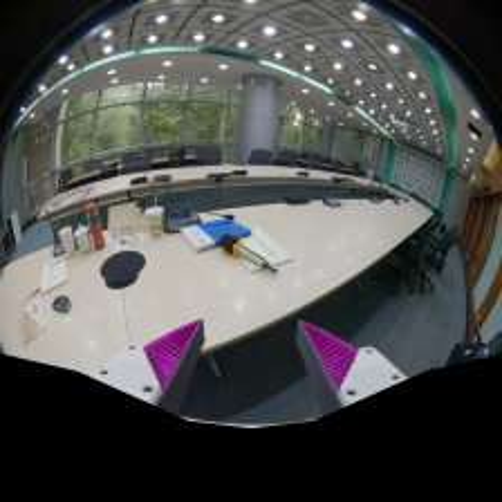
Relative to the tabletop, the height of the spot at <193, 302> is 0.0cm.
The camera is 46.3cm above the tabletop.
